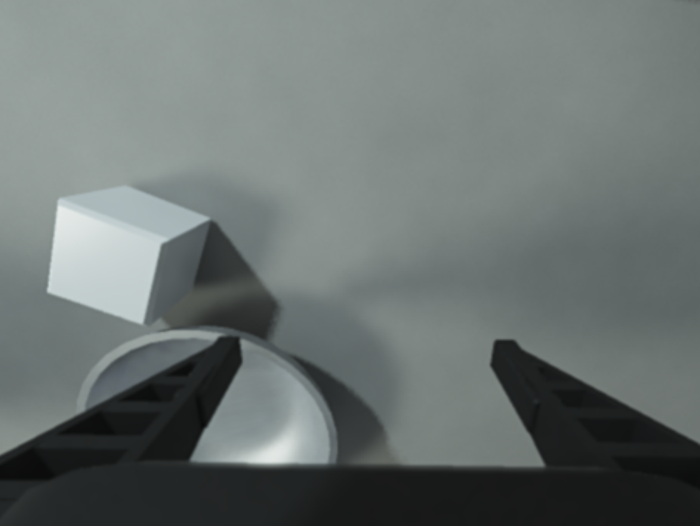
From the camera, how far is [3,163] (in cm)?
12.5

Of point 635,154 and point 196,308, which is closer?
point 635,154

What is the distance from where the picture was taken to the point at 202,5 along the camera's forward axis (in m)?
0.106

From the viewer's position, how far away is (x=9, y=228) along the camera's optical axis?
0.436ft

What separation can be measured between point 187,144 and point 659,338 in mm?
199

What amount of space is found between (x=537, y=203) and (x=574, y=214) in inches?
0.58

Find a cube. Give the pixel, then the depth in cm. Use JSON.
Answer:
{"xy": [126, 252], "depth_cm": 10.1}

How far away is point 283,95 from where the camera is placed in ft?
0.371

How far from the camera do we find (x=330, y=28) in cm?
10.6

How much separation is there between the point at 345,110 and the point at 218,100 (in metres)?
0.042

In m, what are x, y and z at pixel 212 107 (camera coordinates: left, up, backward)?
(0.046, 0.052, -0.115)

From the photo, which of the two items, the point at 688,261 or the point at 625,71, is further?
the point at 688,261

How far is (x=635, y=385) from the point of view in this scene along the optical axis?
0.146 metres

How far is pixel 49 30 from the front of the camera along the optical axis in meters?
0.110

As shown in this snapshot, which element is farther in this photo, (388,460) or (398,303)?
(388,460)

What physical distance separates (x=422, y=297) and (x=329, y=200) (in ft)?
0.173

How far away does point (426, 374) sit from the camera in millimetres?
148

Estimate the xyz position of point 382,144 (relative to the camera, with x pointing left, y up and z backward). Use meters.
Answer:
(-0.011, 0.041, -0.117)
